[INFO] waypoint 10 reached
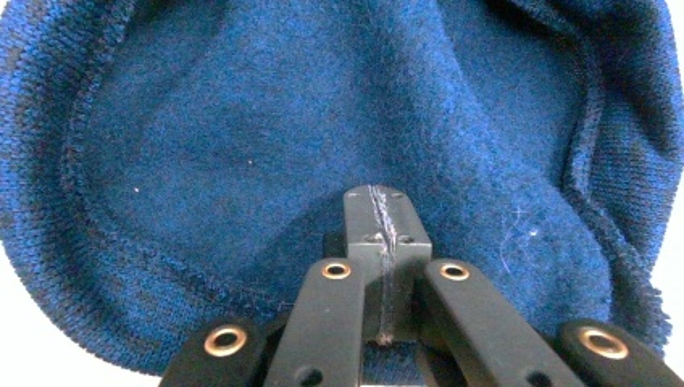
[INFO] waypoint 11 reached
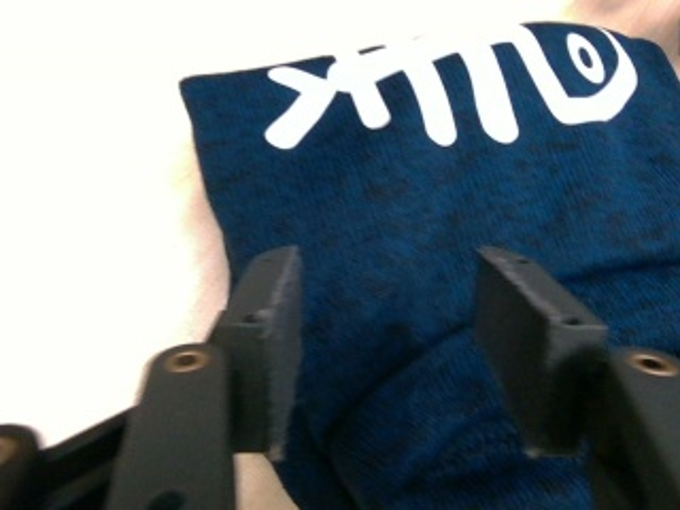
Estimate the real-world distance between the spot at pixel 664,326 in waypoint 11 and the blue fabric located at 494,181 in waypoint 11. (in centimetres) I'd say 6.1 centimetres.
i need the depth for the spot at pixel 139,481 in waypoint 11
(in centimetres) 4.7 centimetres from the camera.
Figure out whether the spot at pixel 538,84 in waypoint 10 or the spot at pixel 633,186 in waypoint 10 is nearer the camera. It looks like the spot at pixel 633,186 in waypoint 10 is nearer.
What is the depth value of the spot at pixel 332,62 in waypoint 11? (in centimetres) That's 16.3 centimetres.
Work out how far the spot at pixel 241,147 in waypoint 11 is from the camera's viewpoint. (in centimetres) 14.2 centimetres, roughly.
